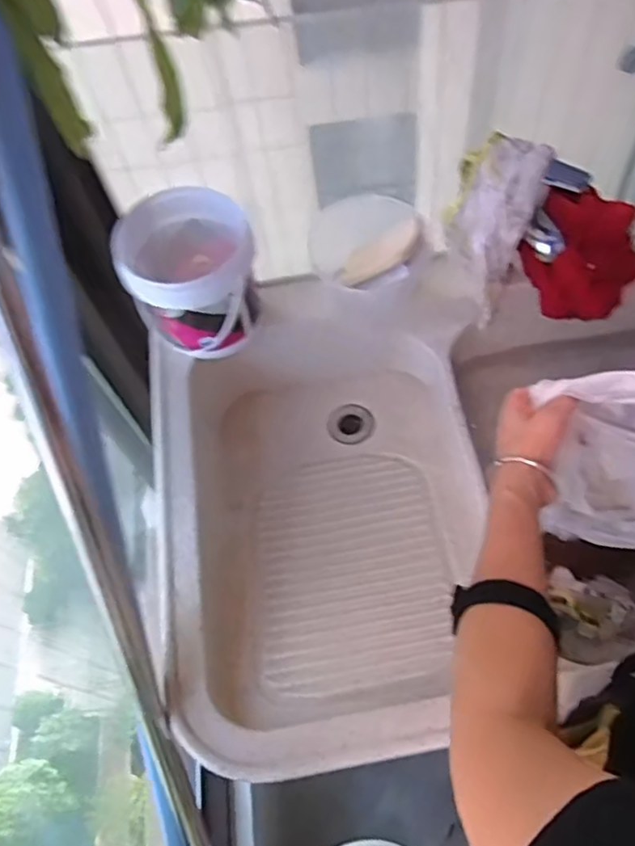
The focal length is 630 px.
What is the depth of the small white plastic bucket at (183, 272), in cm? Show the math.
Edges: (187, 186), (188, 356)
Physical span ≈ 20.0 cm
Span in the image = √((188 − 187)² + (356 − 186)²) = 170 px
Distance = focal length × physical span / span in the image = 630 × 20.0 / 170 = 74.1 cm
